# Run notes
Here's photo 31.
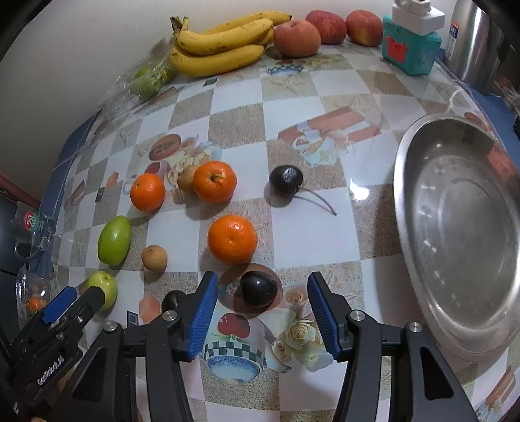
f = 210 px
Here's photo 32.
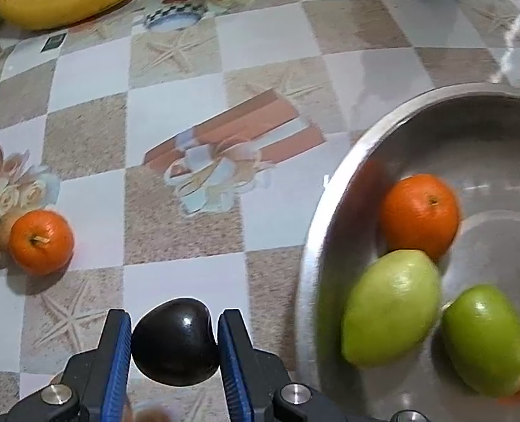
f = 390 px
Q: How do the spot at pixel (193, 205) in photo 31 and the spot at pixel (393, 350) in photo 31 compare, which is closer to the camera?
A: The spot at pixel (393, 350) in photo 31.
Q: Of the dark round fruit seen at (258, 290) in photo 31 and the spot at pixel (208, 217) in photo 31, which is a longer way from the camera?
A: The spot at pixel (208, 217) in photo 31.
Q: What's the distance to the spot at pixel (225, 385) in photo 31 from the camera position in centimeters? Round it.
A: 12 cm.
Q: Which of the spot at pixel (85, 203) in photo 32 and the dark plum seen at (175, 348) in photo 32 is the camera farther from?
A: The spot at pixel (85, 203) in photo 32.
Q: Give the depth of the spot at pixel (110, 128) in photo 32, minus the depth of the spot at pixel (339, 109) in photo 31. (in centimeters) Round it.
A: 5 cm.
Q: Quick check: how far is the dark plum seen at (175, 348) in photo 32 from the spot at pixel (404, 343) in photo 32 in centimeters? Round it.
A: 9 cm.
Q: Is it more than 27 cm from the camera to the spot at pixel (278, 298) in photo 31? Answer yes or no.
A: No.
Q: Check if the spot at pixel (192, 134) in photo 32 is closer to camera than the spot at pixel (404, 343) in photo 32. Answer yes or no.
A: No.
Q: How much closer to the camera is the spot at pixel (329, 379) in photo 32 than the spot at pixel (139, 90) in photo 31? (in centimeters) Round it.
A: 15 cm.
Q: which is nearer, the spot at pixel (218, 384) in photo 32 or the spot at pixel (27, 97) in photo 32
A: The spot at pixel (218, 384) in photo 32.
